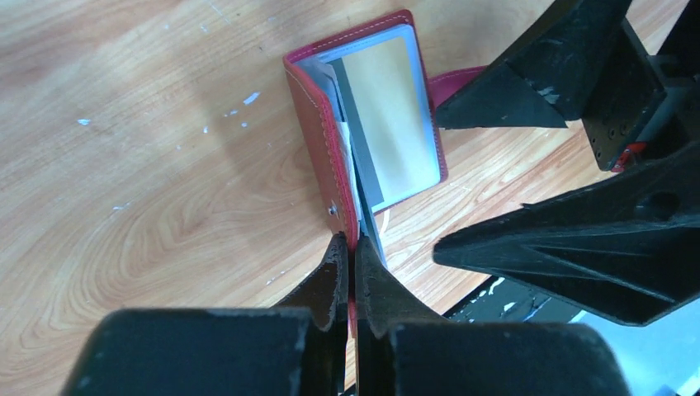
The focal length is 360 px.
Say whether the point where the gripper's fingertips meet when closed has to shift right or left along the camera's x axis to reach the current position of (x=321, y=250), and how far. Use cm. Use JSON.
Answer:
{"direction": "left", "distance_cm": 2.0}

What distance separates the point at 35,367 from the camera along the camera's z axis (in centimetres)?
17.2

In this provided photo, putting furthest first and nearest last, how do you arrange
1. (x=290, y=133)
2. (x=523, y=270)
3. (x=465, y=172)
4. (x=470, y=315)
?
(x=470, y=315) > (x=465, y=172) > (x=290, y=133) > (x=523, y=270)

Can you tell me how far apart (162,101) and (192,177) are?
0.04 m

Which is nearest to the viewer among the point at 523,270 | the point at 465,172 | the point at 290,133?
the point at 523,270

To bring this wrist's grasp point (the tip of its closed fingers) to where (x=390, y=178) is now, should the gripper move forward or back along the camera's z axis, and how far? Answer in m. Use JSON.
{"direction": "forward", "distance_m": 0.063}

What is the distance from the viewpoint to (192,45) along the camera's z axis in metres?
0.16

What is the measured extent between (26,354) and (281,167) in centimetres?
15.0

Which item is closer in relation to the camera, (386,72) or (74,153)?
(74,153)

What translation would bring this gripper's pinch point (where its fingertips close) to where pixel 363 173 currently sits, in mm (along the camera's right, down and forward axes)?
(5, -33, 55)

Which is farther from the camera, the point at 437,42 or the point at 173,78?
the point at 437,42

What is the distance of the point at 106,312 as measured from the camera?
177 mm

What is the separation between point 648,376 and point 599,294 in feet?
1.83

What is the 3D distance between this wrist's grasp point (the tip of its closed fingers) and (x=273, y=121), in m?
0.08

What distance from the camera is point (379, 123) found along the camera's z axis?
0.20 m

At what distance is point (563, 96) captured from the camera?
17.9 cm

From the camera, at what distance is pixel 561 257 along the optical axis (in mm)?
124

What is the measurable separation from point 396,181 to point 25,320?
0.20m

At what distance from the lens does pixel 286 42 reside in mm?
172

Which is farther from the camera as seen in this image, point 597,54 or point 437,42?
point 437,42

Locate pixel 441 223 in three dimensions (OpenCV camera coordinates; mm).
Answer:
(60, 16, 252)

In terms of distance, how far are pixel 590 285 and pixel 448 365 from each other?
0.14 meters

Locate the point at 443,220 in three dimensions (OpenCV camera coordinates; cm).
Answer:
(6.2, 1.4, 25.2)

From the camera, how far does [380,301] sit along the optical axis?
0.08 meters

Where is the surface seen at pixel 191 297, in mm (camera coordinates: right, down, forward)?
(-90, 52, 193)

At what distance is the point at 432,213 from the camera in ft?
0.81

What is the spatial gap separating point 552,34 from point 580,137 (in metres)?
0.16
